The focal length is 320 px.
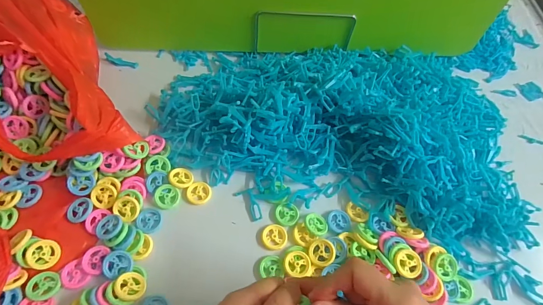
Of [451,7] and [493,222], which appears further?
[451,7]

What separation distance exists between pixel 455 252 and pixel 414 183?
9.1 centimetres

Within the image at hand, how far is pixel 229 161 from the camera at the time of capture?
40.3cm

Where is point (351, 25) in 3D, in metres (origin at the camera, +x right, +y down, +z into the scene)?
(0.120, -0.191, 0.479)

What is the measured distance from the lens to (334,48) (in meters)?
0.506

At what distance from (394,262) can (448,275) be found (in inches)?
2.47

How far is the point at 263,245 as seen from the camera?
1.198 ft

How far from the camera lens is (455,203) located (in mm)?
364

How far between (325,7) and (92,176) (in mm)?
530

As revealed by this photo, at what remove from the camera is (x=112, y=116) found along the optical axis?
368 mm

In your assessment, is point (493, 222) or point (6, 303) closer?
point (6, 303)

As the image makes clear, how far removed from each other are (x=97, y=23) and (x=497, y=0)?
1.924ft

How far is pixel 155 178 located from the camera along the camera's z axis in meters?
0.391

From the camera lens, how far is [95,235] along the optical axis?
351mm

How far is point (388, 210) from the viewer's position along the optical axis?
383mm

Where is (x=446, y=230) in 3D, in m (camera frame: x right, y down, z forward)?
(0.205, 0.091, 0.374)

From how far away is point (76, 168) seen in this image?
0.363 metres

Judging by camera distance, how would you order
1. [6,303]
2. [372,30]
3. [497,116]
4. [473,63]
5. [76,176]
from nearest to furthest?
[6,303], [76,176], [497,116], [473,63], [372,30]

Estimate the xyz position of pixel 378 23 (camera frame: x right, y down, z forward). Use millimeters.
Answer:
(205, -248, 614)

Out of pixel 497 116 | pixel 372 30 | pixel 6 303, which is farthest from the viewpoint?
pixel 372 30

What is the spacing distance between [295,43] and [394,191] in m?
0.279

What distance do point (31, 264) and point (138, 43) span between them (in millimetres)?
354

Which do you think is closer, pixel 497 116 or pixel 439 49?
pixel 497 116
